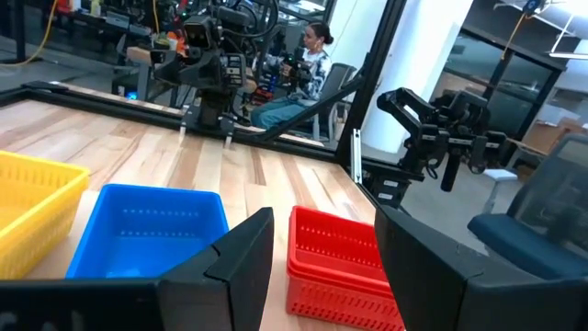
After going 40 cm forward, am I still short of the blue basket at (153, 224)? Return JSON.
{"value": false}

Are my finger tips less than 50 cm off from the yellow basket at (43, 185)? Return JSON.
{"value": true}

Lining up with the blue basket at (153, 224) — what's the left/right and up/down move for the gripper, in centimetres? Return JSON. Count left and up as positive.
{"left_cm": 16.6, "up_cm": -11.1}

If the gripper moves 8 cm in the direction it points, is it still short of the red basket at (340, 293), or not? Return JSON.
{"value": true}

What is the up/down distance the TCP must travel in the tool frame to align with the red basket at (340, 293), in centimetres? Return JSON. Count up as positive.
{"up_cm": -15.2}

